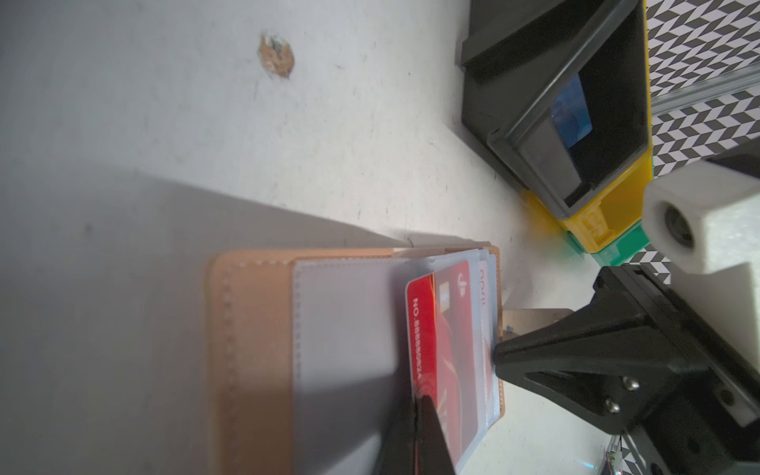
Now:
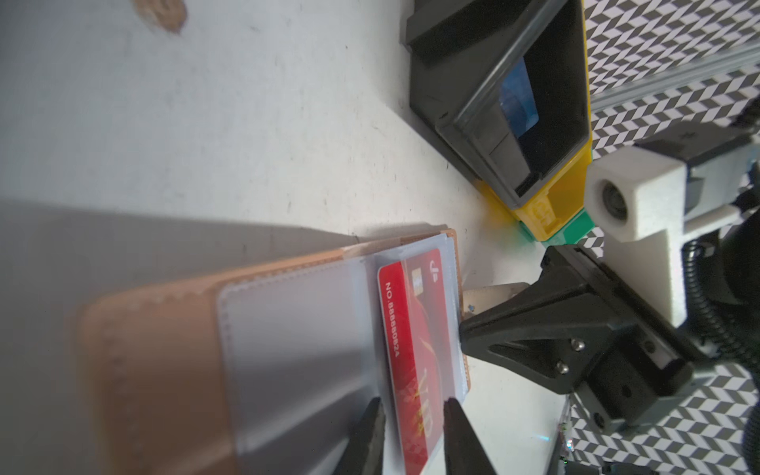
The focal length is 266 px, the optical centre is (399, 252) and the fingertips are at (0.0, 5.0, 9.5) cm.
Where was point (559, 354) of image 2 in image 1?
[608, 390]
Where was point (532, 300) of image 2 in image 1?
[578, 328]
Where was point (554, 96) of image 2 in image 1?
[609, 106]
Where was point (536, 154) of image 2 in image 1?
[588, 164]
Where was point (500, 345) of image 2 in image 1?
[540, 372]
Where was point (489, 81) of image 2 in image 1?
[542, 97]
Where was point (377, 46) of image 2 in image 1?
[434, 70]
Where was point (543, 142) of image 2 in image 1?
[596, 152]
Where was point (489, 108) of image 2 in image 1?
[540, 122]
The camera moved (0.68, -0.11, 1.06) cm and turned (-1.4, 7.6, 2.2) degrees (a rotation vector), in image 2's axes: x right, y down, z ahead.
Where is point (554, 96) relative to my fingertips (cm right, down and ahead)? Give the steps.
In image 1: (609, 106)
Lens distortion: small
Without the rotation = (609, 106) rotated by (1.4, -7.6, -2.2) degrees = (554, 104)
Shift in y = 104 - 96 = 8 px, too small to triangulate
Estimated depth ~ 20.3 cm
Right of the camera ~ 11.8 cm
Down from the camera ~ -11.2 cm
Offset = (right, down, depth) - fingertips = (11.8, -11.2, 20.3) - (0.0, 5.0, 9.5) = (11.8, -16.2, 10.8) cm
Between the fingers? no
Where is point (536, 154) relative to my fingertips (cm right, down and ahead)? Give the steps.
In image 1: (588, 164)
Lens distortion: small
Without the rotation = (588, 164) rotated by (1.4, -7.6, -2.2) degrees = (537, 158)
Shift in y = 158 - 154 = 4 px, too small to triangulate
Estimated depth ~ 20.3 cm
Right of the camera ~ 10.4 cm
Down from the camera ~ -7.0 cm
Offset = (right, down, depth) - fingertips = (10.4, -7.0, 20.3) - (0.0, 5.0, 9.5) = (10.4, -12.0, 10.8) cm
Between the fingers? no
